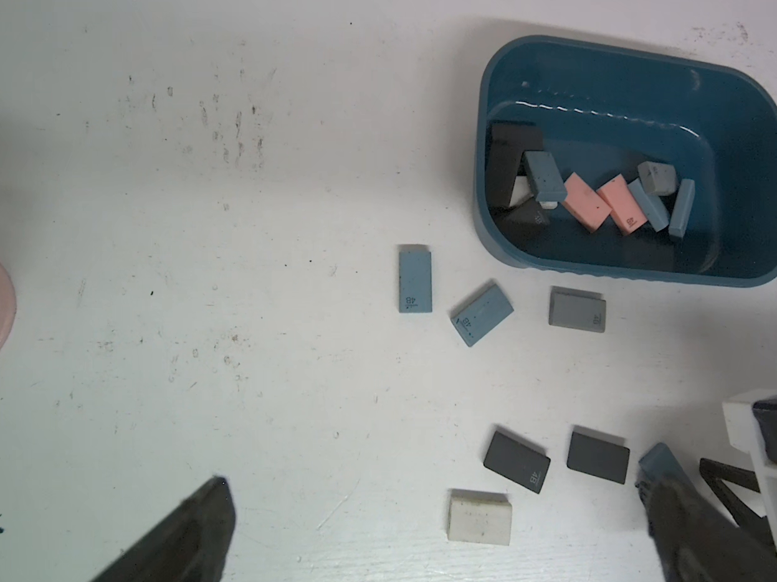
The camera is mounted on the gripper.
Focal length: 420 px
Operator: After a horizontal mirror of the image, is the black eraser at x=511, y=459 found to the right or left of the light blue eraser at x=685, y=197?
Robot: right
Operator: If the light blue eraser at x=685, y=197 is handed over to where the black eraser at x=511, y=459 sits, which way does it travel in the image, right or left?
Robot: left
